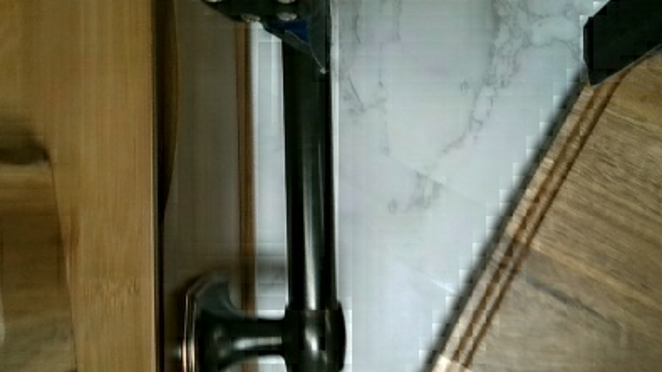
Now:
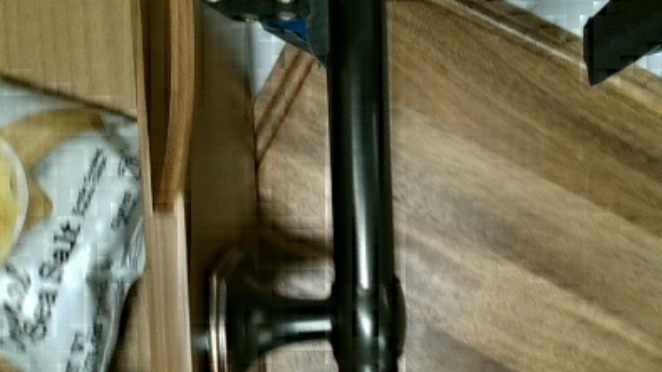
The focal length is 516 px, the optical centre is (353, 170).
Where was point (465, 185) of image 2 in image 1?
out of view
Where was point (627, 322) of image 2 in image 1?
out of view
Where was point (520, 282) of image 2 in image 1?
out of view
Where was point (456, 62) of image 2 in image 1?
out of view
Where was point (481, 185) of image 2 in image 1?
out of view
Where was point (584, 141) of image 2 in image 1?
out of view
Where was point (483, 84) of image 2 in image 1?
out of view
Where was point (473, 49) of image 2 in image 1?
out of view
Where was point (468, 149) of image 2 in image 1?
out of view
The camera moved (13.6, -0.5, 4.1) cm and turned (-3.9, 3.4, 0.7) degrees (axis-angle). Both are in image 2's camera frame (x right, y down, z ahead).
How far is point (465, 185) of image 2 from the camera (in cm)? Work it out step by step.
Same point in image 1: out of view, so can't triangulate
Depth by eye ≈ 23.6 cm
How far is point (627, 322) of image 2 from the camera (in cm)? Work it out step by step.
Same point in image 1: out of view, so can't triangulate
Depth by eye ≈ 23.6 cm
